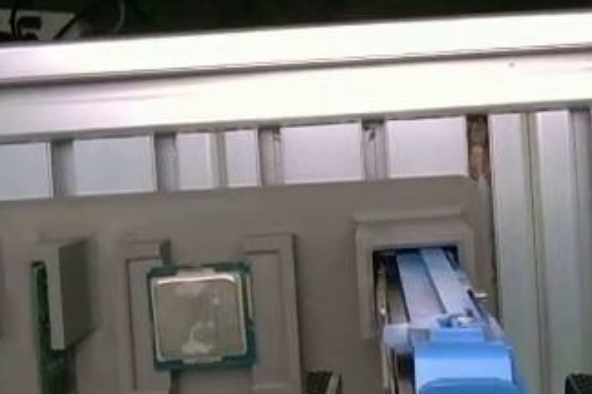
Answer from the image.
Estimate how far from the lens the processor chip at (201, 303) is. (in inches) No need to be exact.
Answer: 10 inches
